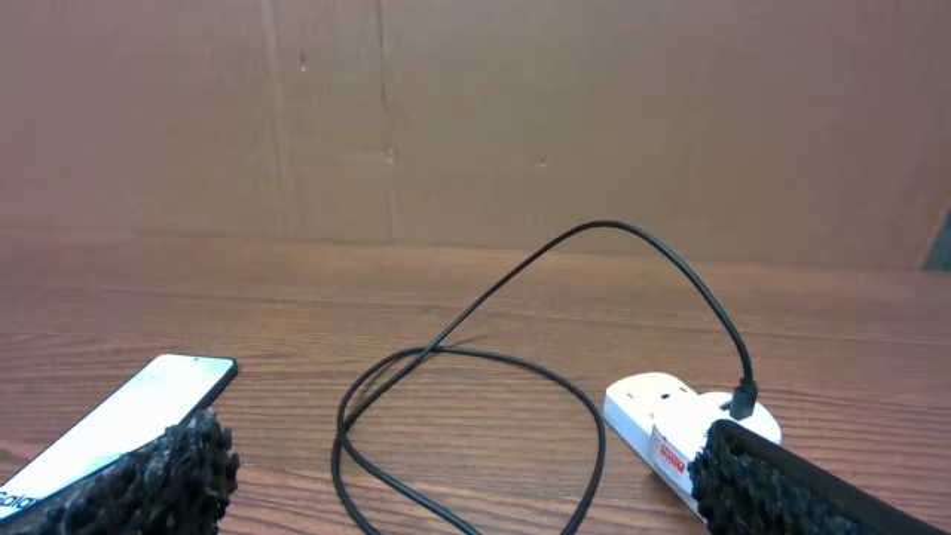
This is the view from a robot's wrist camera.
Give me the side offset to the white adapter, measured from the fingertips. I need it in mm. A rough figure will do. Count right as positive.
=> 114
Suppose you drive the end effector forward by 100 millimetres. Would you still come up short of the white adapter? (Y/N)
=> Y
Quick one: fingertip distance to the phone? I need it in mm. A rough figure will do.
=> 369
